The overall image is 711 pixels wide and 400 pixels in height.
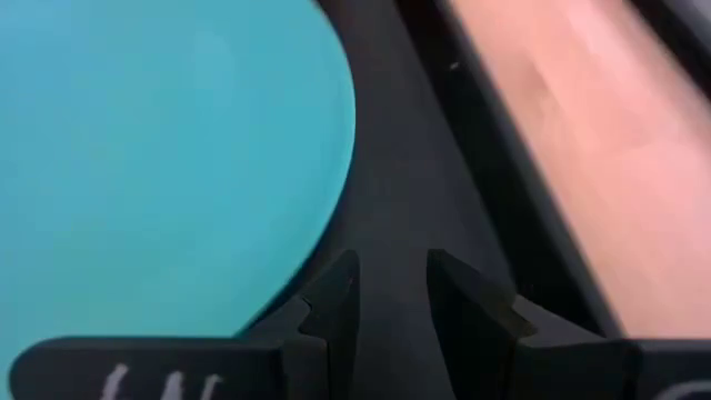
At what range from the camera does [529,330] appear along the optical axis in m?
0.06

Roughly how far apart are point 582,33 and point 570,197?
138mm

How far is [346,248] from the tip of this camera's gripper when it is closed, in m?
0.04

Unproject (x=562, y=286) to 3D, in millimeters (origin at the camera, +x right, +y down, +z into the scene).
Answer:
(78, 32, 136)

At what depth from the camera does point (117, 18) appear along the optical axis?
0.18 meters

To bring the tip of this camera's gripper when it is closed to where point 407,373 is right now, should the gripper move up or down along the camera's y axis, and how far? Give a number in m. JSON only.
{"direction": "down", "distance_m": 0.045}

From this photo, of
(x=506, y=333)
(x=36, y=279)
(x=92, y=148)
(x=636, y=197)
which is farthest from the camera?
(x=636, y=197)

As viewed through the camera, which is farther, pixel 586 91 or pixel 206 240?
pixel 586 91

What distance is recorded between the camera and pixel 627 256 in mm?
170

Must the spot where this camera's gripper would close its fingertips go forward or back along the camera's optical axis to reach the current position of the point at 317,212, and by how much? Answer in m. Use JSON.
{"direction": "forward", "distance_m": 0.032}

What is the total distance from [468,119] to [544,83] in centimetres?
7.9

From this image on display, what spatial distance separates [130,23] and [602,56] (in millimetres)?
283

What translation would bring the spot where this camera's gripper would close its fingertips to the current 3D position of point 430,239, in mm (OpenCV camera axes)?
(21, -2, 48)

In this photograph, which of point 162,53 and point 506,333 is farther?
point 162,53

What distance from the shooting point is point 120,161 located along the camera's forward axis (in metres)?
0.15

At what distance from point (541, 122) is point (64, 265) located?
23.2 centimetres

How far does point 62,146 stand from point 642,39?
353mm

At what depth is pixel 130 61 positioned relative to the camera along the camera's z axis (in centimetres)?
17.2

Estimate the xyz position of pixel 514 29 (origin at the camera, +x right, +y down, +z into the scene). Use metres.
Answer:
(0.104, -0.113, 0.235)

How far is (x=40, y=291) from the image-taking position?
126 millimetres

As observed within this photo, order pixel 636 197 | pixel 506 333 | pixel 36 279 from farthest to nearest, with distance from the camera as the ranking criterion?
pixel 636 197 → pixel 36 279 → pixel 506 333

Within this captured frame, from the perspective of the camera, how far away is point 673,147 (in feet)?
0.68

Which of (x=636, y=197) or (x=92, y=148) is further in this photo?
(x=636, y=197)

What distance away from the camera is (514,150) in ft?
0.51

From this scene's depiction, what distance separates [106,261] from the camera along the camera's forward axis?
0.438 feet

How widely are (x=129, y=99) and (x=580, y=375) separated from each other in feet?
0.63

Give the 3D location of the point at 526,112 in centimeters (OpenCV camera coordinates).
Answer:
(9.5, -5.0, 20.2)
